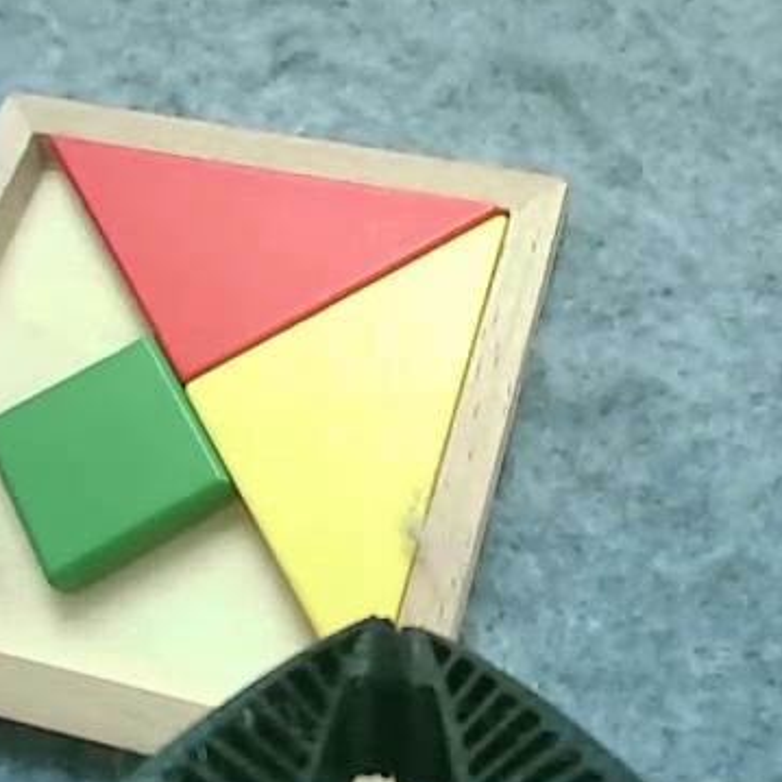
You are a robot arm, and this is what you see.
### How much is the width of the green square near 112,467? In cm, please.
Approximately 3.4 cm.

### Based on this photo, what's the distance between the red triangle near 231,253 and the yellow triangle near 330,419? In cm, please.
Approximately 4.1 cm.

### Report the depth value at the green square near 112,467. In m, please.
Approximately 0.170 m.

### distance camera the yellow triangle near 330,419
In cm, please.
Approximately 17.2 cm.

